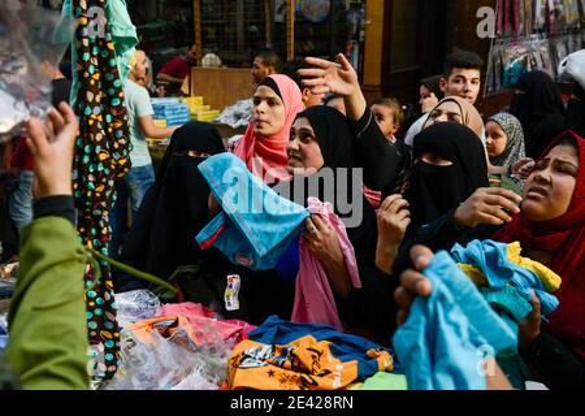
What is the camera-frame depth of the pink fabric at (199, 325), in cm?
269.9
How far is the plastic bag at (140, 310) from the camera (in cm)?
297.0
